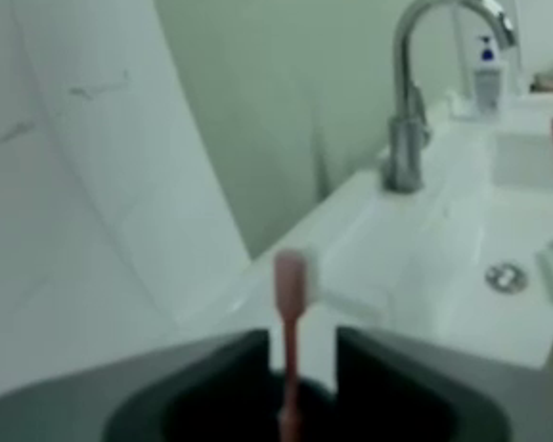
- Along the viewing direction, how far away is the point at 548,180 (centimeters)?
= 45.0
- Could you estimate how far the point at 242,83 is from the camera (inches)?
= 14.0
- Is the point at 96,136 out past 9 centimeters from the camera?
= Yes.
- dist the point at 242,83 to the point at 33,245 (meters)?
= 0.301
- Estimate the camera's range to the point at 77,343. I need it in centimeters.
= 18.7
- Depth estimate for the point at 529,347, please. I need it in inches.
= 10.7
